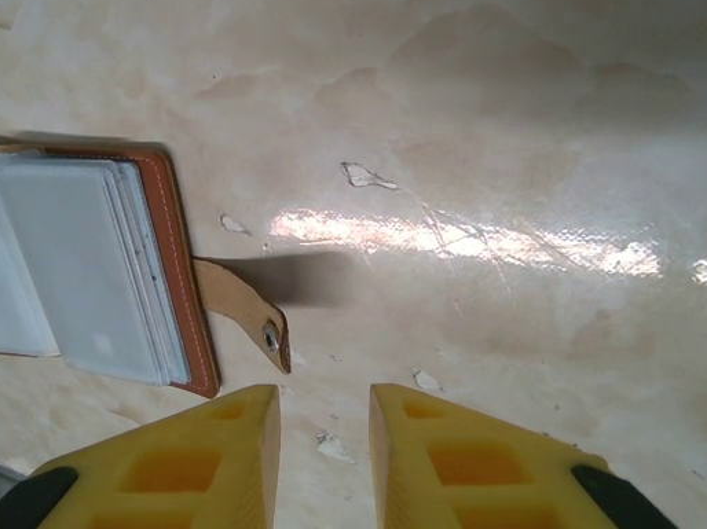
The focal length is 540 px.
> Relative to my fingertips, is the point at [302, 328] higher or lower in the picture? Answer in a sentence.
The point at [302, 328] is higher in the picture.
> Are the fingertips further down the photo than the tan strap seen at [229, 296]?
Yes.
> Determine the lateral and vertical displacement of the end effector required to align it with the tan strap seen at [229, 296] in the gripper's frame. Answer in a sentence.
Aligning the claw with the tan strap seen at [229, 296] in the gripper frame takes 1.3 in to the left and 1.6 in down.
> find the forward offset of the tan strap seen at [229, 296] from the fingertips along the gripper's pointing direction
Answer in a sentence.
The tan strap seen at [229, 296] is 3.6 in ahead.
